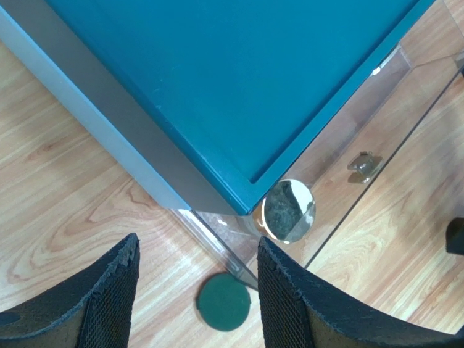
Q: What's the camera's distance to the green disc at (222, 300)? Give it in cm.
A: Close to 37.3 cm.
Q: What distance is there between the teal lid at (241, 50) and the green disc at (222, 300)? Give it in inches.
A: Estimated: 9.4 in.
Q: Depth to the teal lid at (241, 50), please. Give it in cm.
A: Somewhere near 20.8 cm.
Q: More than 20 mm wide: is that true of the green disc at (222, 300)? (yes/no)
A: Yes
